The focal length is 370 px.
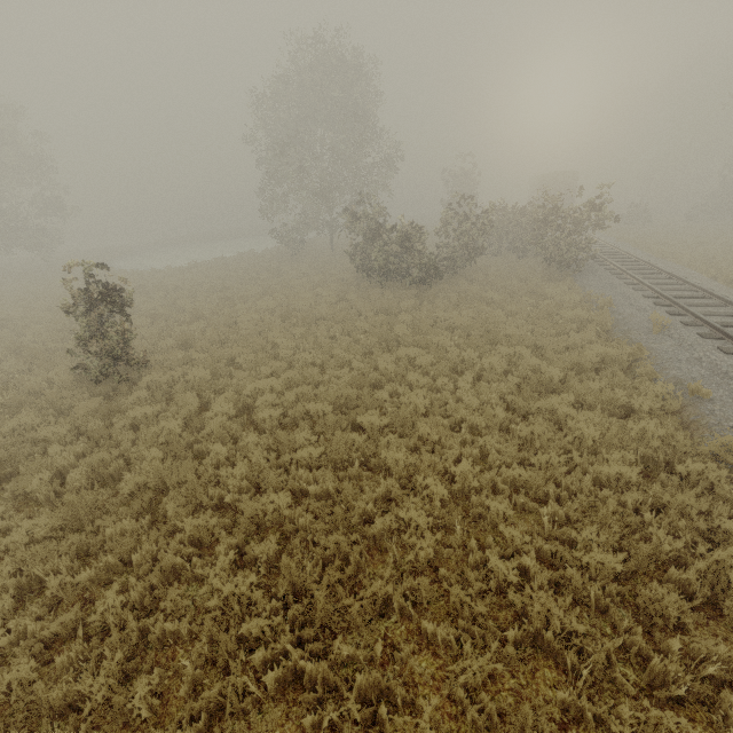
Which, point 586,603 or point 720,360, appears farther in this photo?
point 720,360

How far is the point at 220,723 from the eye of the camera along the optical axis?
3.78 meters

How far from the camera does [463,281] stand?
1830 centimetres

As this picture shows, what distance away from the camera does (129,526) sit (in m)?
5.77

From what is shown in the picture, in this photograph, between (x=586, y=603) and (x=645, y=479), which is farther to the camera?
(x=645, y=479)

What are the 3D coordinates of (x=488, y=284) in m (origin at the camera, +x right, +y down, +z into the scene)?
(6.05, -4.06, 18.17)

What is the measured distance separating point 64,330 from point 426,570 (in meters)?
17.7

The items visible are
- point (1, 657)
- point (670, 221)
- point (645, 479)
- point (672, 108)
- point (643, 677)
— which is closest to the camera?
point (643, 677)

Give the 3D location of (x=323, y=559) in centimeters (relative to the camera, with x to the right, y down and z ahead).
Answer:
(-62, 280, 531)

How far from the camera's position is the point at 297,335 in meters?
13.6

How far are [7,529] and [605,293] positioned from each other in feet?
61.9

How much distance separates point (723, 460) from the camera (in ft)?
20.4

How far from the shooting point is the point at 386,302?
51.0ft

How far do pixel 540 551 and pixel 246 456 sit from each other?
5.50 metres

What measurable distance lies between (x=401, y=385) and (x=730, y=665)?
7.21 m

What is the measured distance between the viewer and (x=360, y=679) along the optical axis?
12.3 ft

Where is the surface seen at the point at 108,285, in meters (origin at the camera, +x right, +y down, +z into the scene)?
(-7.47, -2.34, 10.60)

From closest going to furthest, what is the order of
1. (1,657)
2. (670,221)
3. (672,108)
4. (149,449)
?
(1,657) < (149,449) < (670,221) < (672,108)

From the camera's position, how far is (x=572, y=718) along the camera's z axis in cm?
361

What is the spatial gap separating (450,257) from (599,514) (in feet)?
52.1

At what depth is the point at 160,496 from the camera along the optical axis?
6.80m

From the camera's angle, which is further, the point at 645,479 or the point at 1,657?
the point at 645,479

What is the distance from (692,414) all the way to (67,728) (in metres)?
10.7
